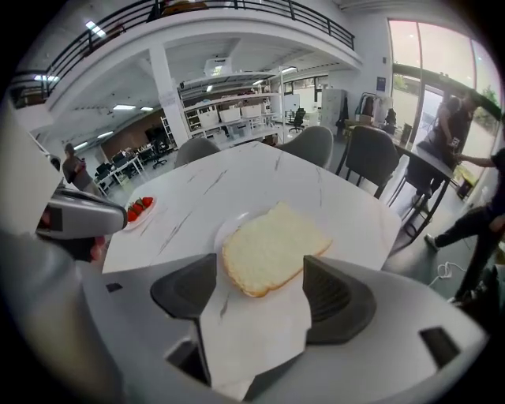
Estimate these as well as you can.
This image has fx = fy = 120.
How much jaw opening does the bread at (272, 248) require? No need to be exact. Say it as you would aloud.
ten centimetres
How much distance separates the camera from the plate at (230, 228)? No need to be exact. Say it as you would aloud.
twenty-one centimetres
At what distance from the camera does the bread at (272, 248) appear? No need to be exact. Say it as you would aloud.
fifteen centimetres
